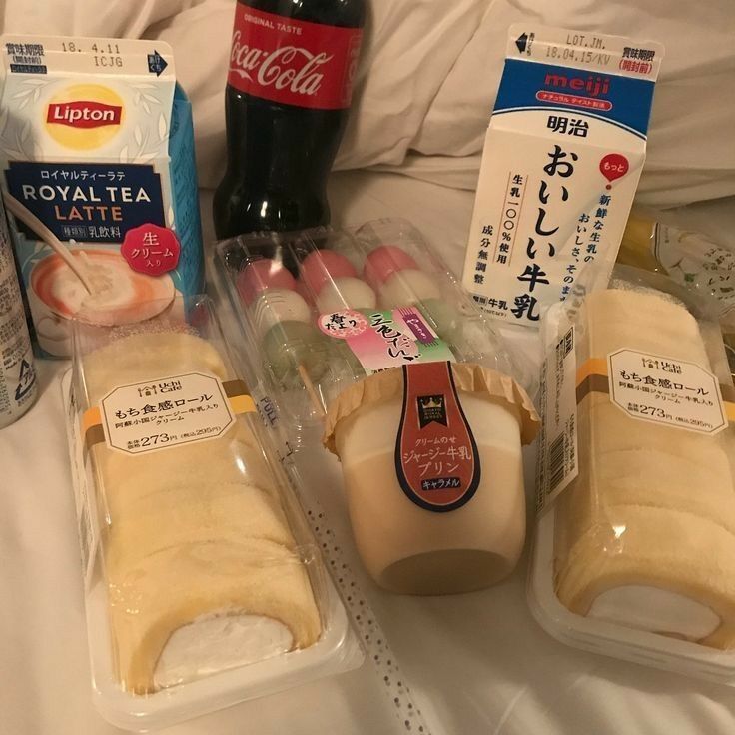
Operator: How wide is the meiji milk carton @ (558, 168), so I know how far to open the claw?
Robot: ~6.6cm
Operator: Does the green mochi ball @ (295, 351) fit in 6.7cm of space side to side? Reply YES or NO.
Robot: YES
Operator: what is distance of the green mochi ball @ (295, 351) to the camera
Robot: ~46.5cm
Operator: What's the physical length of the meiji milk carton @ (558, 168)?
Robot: ~12.8cm
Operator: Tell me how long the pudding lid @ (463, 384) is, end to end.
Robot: ~7.3cm
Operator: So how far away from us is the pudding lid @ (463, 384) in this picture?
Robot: ~40.9cm
